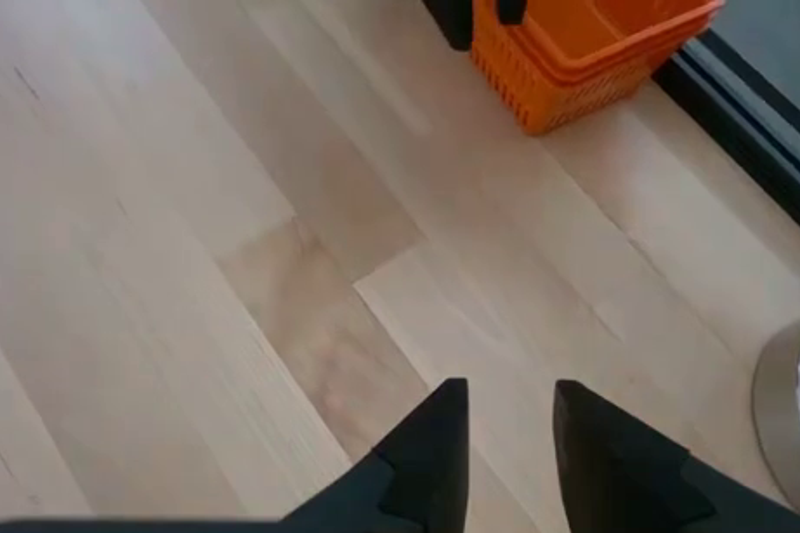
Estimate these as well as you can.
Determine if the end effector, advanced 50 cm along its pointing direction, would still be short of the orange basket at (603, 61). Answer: No.
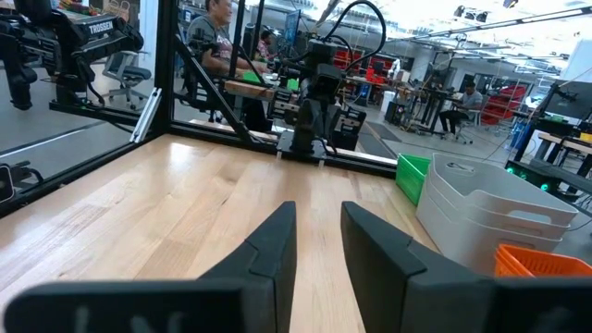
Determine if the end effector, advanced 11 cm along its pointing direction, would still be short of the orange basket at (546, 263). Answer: Yes.
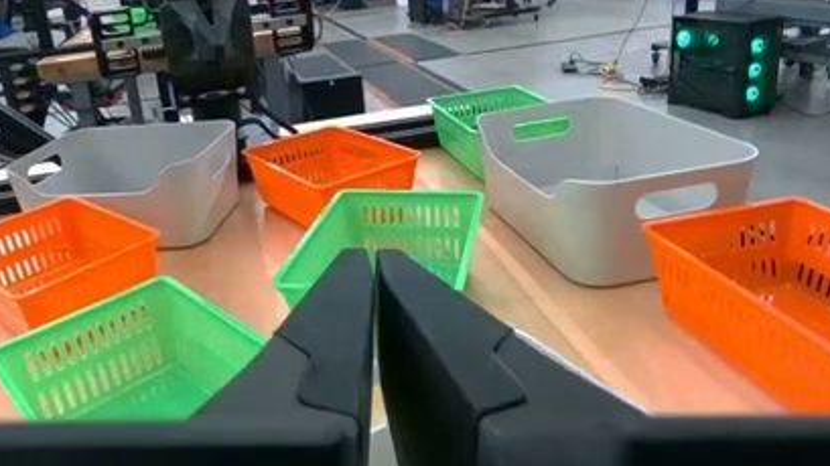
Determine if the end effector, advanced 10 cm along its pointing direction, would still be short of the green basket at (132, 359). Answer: Yes.
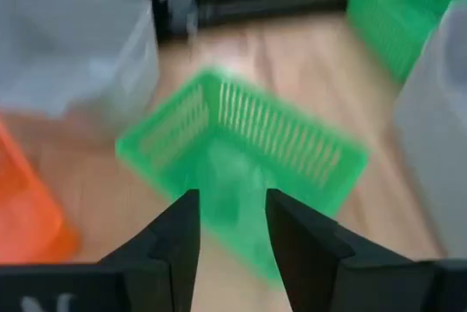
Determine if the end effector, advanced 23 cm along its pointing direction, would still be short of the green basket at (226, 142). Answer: No.
